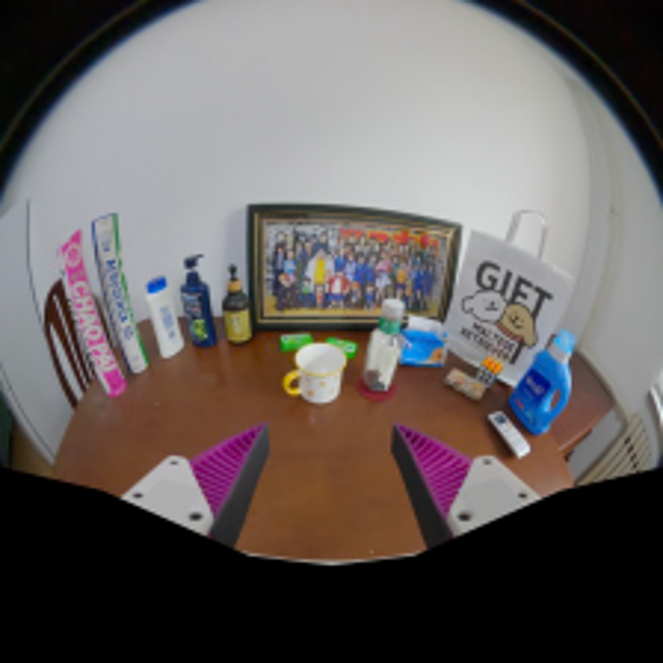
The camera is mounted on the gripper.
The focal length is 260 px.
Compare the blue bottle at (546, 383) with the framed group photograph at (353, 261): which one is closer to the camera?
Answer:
the blue bottle
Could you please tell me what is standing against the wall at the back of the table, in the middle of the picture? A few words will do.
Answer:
A framed group photo
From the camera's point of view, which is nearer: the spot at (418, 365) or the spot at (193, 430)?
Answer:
the spot at (193, 430)
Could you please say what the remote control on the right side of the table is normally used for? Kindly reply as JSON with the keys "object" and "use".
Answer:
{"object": "remote control", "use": "operating an electronic device from a distance"}
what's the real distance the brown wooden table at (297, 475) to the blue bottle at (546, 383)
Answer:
about 21.1 inches
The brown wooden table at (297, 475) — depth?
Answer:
about 14.5 inches
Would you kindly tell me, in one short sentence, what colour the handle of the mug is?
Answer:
The handle of the mug is yellow.
